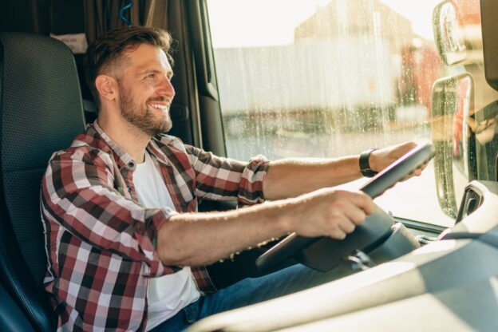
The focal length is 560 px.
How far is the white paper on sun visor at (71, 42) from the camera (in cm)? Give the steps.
Edges: (50, 36), (86, 36)
Actual size ≈ 13.8 cm
Apparent size = 86 − 50 = 36 px
Depth = focal length × actual size ÷ apparent size = 560 × 13.8 ÷ 36 = 214.7 cm
